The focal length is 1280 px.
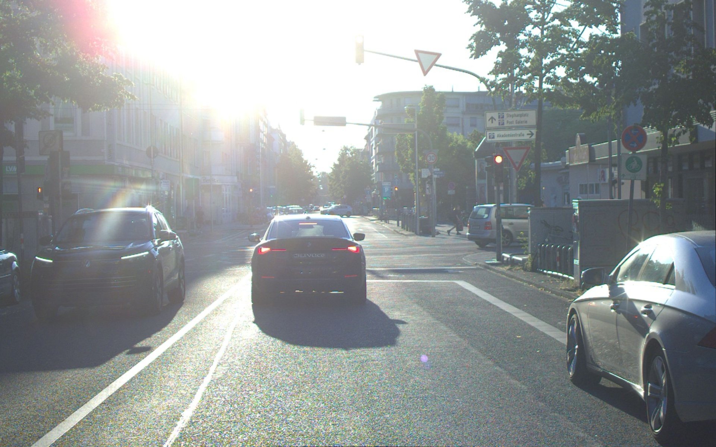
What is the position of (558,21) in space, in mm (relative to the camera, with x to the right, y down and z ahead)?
(4925, -4756, 30961)

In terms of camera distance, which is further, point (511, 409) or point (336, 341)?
point (336, 341)

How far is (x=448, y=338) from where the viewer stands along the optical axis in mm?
15291

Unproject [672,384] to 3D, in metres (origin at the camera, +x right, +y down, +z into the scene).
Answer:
(2.07, 1.07, 8.35)

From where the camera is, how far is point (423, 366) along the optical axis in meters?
12.5

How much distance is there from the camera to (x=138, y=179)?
63.6 meters

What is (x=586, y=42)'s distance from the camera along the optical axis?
31.7 metres

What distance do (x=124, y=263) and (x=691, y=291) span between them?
11398 millimetres

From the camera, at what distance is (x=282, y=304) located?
2032cm

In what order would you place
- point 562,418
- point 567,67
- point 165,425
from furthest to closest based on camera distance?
point 567,67
point 562,418
point 165,425

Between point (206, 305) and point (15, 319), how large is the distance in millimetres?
2984

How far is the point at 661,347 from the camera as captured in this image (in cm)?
861

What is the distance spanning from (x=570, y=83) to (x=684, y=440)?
23.5 meters

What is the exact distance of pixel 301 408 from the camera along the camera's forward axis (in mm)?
9669

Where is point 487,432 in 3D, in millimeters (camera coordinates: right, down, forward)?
(905, 1454, 8752)

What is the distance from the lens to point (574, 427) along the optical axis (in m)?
9.10

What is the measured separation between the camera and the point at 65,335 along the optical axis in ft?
53.4

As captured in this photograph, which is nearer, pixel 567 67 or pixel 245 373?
pixel 245 373

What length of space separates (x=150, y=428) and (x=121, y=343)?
19.9 feet

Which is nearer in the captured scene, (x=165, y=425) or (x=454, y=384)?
(x=165, y=425)

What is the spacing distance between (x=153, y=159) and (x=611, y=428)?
6151 centimetres

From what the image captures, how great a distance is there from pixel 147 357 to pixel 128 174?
4786 cm

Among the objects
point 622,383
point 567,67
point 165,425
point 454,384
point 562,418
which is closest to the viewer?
point 165,425
